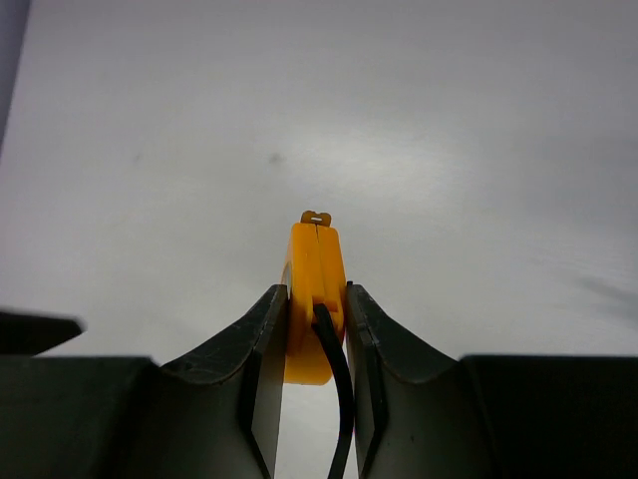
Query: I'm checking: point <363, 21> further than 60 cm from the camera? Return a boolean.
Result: False
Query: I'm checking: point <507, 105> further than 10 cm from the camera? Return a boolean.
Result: True
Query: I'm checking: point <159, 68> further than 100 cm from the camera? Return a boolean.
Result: False
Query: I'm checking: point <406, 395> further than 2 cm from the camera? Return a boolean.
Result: True
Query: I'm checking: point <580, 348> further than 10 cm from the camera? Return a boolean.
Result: True
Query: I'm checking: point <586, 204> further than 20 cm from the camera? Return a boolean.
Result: True
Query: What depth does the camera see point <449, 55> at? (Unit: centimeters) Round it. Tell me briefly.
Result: In camera coordinates, point <449, 55> has a depth of 33 cm.
